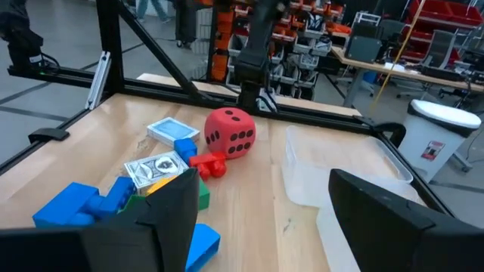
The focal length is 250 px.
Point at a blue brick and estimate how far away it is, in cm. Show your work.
Location: (185, 147)
Edge pixels: (178, 154), (193, 141)
Apparent size = √((193 - 178)² + (154 - 141)²) = 20 px
Actual size ≈ 3.7 cm
Distance = focal length × actual size / apparent size = 250 × 3.7 / 20 = 46.2 cm
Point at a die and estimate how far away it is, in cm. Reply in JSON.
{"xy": [229, 129], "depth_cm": 44.9}
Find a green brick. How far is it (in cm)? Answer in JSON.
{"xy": [204, 193], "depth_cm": 36.2}
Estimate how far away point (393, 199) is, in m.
0.075
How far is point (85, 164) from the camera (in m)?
0.414
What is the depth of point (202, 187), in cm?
37.2
